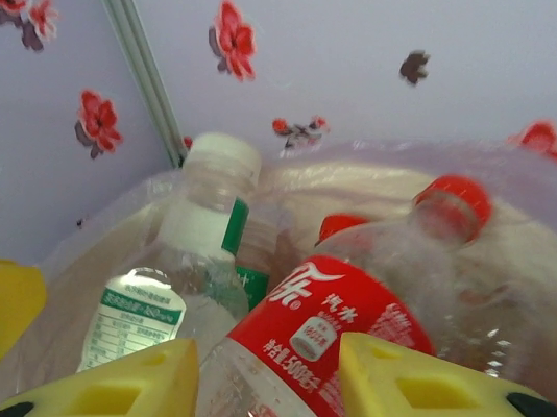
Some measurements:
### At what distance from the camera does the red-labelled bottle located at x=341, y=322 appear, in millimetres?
129 millimetres

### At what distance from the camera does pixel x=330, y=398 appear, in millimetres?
118 millimetres

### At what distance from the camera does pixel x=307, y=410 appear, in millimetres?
116 millimetres

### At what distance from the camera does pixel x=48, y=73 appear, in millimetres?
587 millimetres

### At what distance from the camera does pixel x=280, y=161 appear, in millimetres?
227 millimetres

